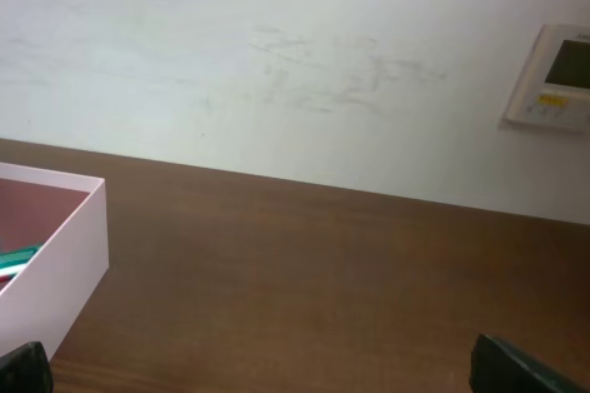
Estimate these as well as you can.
What's the sideways correction so the jaws line up with the toothpaste tube near (3, 265) in meters? Roughly is fine.
left by 0.20

What's the remaining forward stroke to the toothpaste tube near (3, 265) in meters? Roughly is fine. Just the number.
0.22

